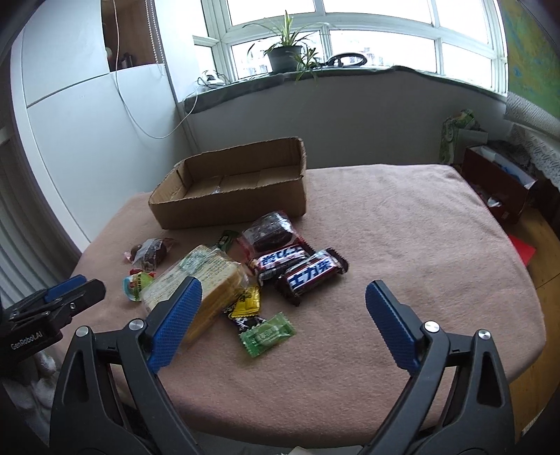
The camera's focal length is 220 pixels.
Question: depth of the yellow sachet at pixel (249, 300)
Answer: It's about 203 mm away.

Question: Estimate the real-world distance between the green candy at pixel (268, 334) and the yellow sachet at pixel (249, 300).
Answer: About 41 mm, straight-line.

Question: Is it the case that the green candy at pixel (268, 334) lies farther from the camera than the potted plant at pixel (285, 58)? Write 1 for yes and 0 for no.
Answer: 0

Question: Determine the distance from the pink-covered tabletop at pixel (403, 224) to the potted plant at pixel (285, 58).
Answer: roughly 741 mm

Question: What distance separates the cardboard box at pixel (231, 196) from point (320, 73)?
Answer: Roughly 637 mm in a straight line.

